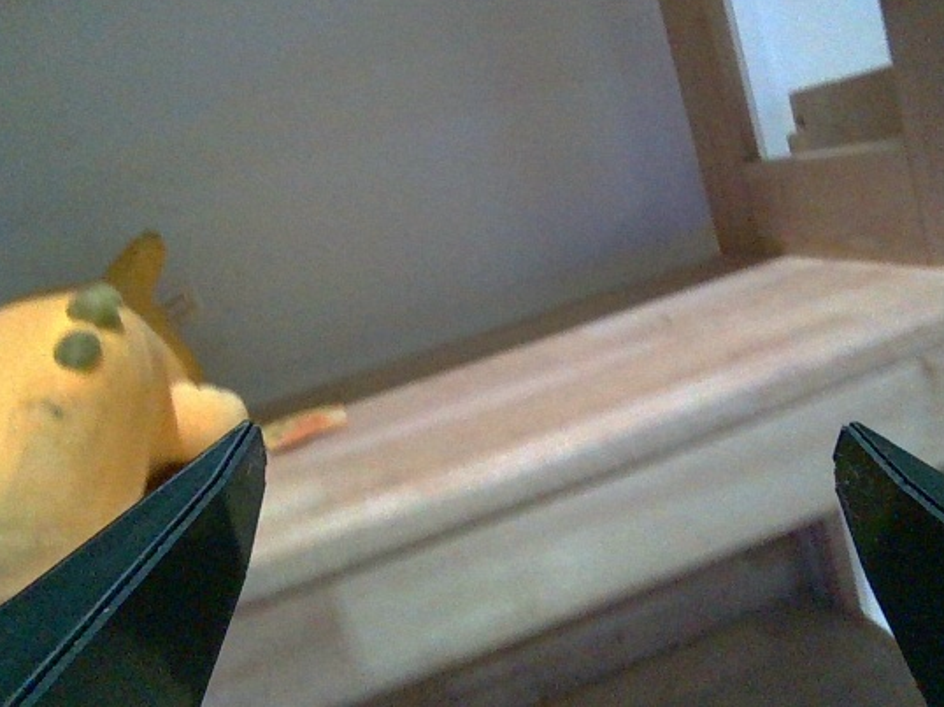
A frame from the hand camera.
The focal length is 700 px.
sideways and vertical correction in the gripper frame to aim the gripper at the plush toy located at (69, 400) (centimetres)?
left 16.0 cm; down 9.0 cm
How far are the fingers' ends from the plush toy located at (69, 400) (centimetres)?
22.0 cm
